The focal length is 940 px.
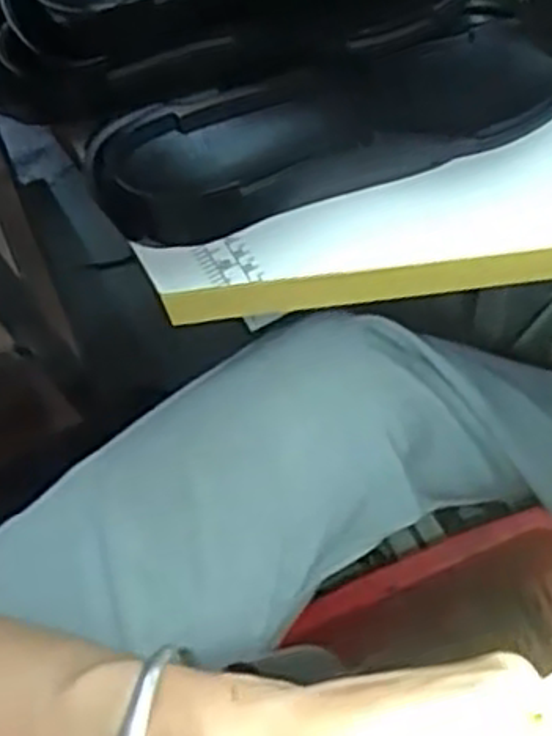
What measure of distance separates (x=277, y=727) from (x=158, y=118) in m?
0.28

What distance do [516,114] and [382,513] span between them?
0.900 feet

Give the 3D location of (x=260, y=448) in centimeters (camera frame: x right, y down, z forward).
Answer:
(-0.8, 4.4, 54.8)

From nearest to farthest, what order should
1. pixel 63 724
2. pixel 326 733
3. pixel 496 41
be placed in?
1. pixel 326 733
2. pixel 63 724
3. pixel 496 41

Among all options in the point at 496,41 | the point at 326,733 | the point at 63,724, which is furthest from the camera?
the point at 496,41

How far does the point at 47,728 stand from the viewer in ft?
1.11

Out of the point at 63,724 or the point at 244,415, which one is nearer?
the point at 63,724

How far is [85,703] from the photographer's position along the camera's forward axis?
338mm

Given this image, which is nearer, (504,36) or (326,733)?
(326,733)

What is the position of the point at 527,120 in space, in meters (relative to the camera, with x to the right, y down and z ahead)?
(0.130, -0.127, 0.462)

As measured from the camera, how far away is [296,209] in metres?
0.50

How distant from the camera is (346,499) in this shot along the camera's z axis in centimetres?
57.9

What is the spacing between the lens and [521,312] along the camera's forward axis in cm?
93.5

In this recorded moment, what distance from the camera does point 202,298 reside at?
0.49 meters

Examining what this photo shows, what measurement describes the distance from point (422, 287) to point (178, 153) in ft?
0.47

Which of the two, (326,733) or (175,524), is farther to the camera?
(175,524)

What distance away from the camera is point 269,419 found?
0.55m

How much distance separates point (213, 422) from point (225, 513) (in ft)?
0.17

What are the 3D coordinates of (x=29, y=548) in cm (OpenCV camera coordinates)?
(-13.0, 9.3, 53.7)

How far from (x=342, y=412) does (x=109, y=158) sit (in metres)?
0.20

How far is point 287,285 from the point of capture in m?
0.49

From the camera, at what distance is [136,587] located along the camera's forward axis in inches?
20.89

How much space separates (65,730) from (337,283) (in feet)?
0.80
